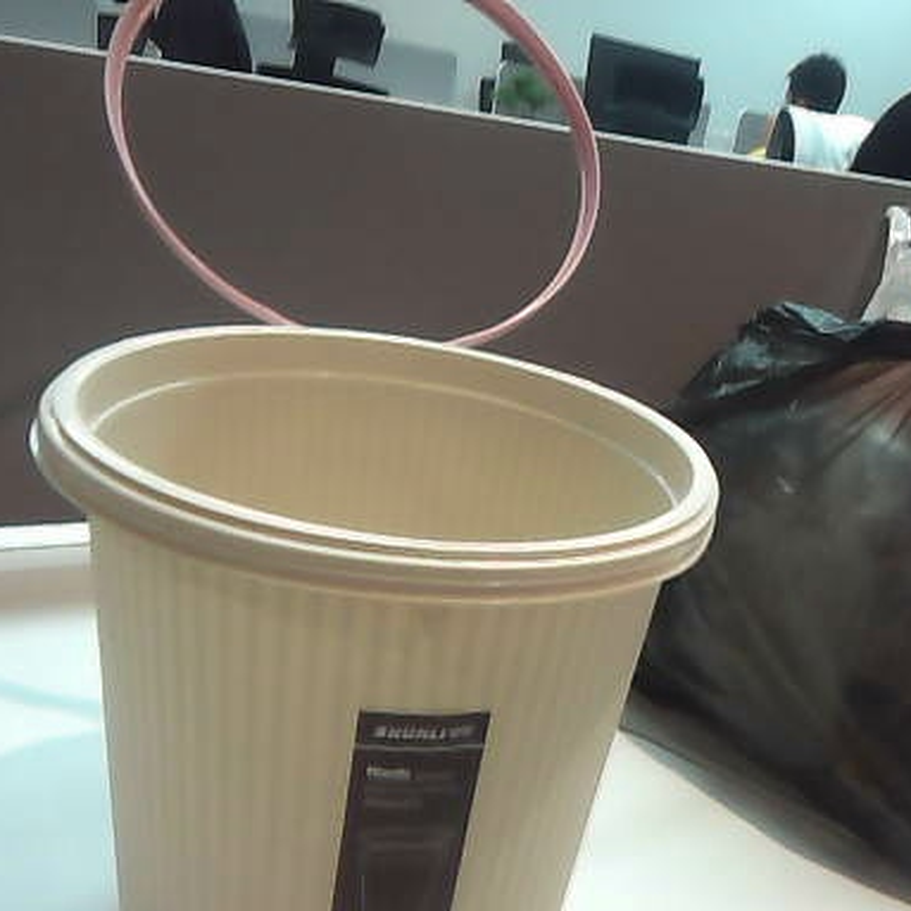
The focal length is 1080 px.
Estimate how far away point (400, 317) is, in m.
0.874
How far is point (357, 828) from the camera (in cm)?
36.8
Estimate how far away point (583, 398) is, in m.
0.493
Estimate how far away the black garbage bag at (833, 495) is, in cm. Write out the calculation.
Physical size ≈ 30.3 cm
Opposite edges: (830, 314), (839, 823)
Size in the image = √((839 - 830)² + (823 - 314)²) = 509 px
Distance from the camera = focal length · physical size / size in the image = 1080 · 30.3 / 509 = 64.3 cm
